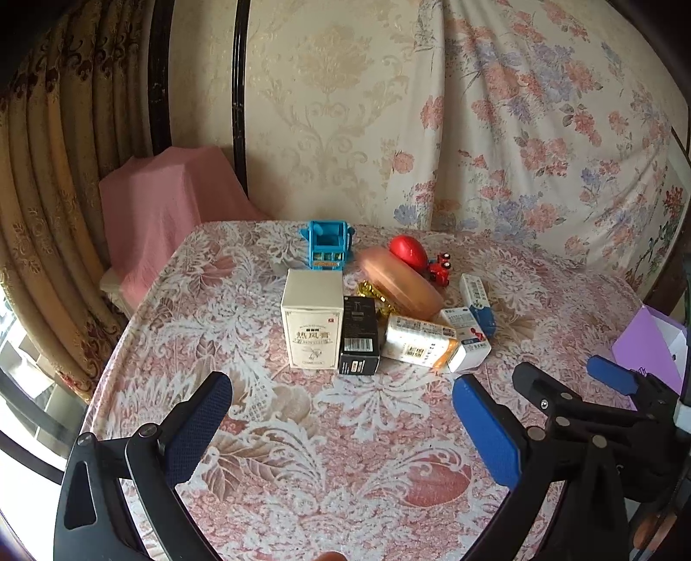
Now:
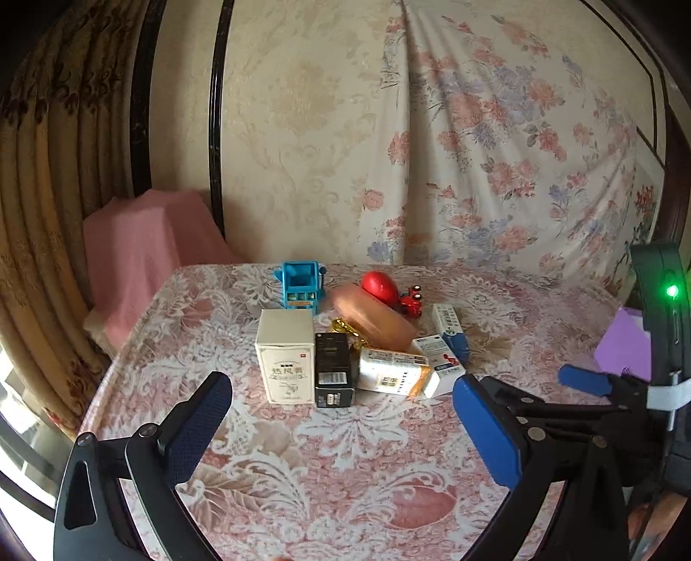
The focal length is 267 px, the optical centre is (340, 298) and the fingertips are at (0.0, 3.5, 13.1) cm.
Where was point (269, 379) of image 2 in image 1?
[293, 342]
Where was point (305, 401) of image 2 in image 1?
[327, 367]
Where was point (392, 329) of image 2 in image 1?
[421, 297]
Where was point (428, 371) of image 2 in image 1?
[455, 345]
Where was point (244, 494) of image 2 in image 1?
[259, 463]
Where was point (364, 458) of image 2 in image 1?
[384, 430]
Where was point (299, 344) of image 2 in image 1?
[327, 308]
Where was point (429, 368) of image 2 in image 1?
[457, 341]
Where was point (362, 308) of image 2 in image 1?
[390, 272]
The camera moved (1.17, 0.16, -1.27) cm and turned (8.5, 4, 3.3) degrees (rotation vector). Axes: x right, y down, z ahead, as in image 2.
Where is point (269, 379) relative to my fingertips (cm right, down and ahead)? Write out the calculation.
Same point in image 1: (293, 342)
Lens distortion: too large to triangulate
Estimated depth ≈ 24.3 cm
Right of the camera ≈ -6.8 cm
Down from the camera ≈ 7.8 cm
Offset = (right, down, depth) − fingertips = (-6.8, 7.8, 24.3) − (0.0, 3.5, 13.1) = (-6.8, 4.3, 11.2) cm
Between the fingers? no
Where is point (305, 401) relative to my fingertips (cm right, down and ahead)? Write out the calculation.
Same point in image 1: (327, 367)
Lens distortion: too large to triangulate
Estimated depth ≈ 27.2 cm
Right of the camera ≈ -3.9 cm
Down from the camera ≈ 11.1 cm
Offset = (right, down, depth) − fingertips = (-3.9, 11.1, 27.2) − (0.0, 3.5, 13.1) = (-3.9, 7.6, 14.1) cm
Between the fingers? no
